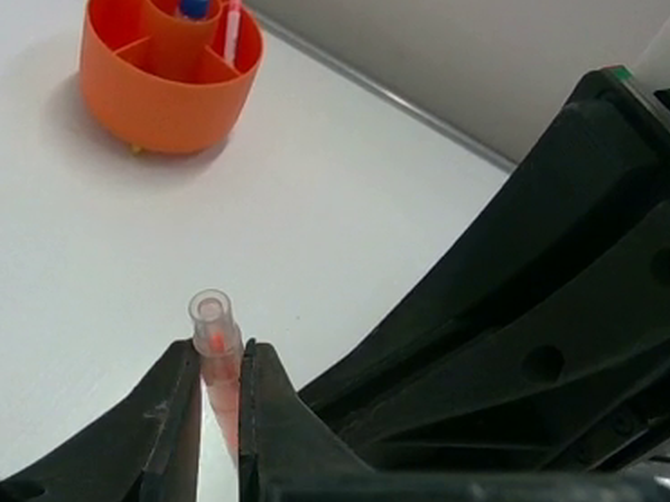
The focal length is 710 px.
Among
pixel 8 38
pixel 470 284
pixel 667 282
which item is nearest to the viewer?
pixel 667 282

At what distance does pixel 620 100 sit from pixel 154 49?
460mm

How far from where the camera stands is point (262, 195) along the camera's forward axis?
24.47 inches

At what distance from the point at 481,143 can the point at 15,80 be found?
21.18 inches

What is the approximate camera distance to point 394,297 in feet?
2.000

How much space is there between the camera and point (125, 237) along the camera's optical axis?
0.537m

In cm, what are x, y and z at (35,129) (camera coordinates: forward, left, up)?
(56.7, 25.0, 10.2)

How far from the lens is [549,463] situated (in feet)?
0.633

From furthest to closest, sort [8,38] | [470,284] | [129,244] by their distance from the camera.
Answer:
[8,38] > [129,244] > [470,284]

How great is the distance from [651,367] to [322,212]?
48.6 cm

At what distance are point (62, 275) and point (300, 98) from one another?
13.11 inches

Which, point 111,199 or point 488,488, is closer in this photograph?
point 488,488

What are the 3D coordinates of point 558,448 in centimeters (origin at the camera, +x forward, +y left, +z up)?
(19.0, -5.8, -5.2)

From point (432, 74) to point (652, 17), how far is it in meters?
0.229

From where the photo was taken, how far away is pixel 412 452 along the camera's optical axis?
186mm

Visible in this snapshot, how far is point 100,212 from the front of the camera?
1.779 ft

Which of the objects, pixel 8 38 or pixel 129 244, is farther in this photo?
pixel 8 38

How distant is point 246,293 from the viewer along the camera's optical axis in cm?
55.0

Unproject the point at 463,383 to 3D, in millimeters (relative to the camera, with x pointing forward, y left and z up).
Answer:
(170, -30, -31)

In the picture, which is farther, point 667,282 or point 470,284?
point 470,284

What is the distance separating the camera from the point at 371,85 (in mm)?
798

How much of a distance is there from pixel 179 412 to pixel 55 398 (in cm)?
37.7

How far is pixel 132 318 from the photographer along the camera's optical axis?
496 millimetres
